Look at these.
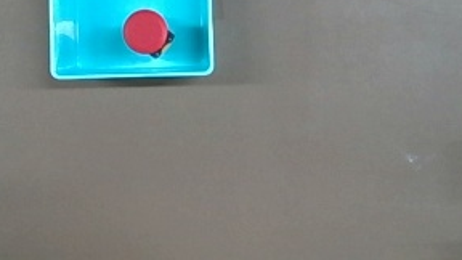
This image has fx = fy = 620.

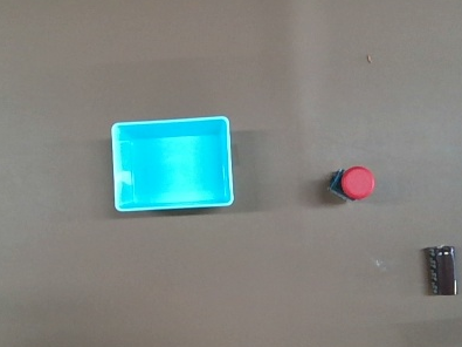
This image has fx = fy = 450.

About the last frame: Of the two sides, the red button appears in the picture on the right.
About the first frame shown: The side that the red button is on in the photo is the left.
